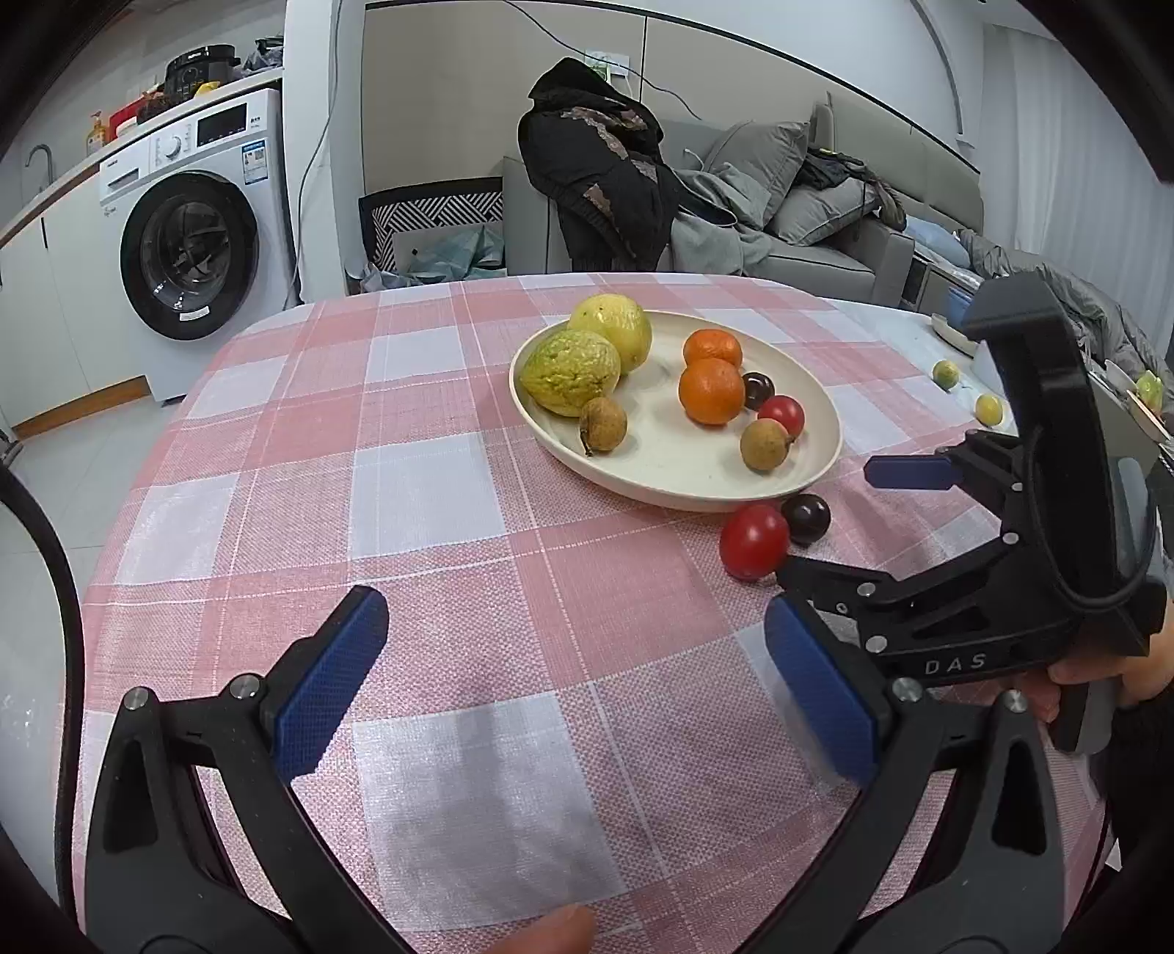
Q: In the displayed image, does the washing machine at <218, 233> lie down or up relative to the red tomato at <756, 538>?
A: Up.
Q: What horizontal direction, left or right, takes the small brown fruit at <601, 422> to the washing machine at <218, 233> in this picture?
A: Left.
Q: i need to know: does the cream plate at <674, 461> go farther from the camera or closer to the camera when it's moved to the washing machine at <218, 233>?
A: Farther.
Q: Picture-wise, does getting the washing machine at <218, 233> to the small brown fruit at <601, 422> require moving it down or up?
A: Down.
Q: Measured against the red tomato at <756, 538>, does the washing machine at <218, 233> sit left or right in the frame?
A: Left.
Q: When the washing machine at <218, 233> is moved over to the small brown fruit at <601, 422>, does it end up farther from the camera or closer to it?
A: Closer.
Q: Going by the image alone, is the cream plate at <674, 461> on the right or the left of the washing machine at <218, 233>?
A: Right.
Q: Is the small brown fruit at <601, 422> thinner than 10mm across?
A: No.
